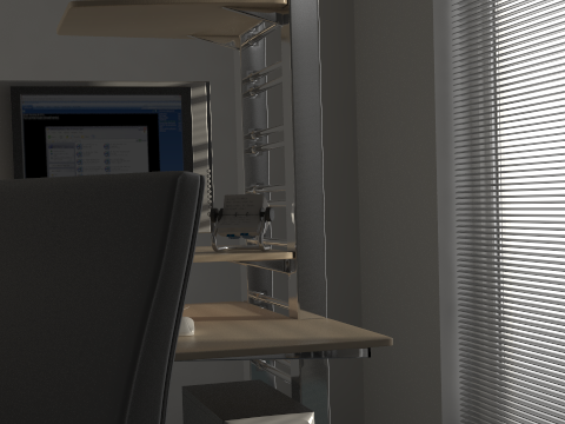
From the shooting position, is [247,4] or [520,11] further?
[520,11]

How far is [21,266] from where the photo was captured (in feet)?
4.55

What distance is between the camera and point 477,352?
3.57 metres

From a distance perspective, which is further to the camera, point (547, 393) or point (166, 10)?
point (547, 393)

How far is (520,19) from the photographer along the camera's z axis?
346 centimetres

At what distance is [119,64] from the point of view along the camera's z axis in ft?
13.7

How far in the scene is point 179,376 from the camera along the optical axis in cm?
425

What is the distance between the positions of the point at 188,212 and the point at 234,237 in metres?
1.23

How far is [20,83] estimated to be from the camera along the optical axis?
2.53 m

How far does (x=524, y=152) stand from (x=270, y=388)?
1.41 m

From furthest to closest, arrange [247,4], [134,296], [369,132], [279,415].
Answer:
1. [369,132]
2. [247,4]
3. [279,415]
4. [134,296]

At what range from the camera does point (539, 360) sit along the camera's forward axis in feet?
11.1

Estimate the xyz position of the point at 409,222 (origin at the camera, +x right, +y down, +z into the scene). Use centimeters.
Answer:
(48, 4, 395)

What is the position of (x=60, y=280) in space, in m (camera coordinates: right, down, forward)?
(-0.28, 0.09, 1.33)

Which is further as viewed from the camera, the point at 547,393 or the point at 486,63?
the point at 486,63

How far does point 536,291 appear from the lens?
3.18m

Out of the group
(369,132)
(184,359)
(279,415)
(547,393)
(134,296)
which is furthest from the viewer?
(369,132)

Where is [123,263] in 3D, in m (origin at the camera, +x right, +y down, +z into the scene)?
(-0.19, 0.06, 1.27)

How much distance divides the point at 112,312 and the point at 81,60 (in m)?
3.03

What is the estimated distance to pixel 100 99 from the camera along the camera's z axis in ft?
8.38

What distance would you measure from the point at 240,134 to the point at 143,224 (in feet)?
5.40

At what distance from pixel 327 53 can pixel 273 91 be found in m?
0.29

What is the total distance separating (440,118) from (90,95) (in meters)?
1.54
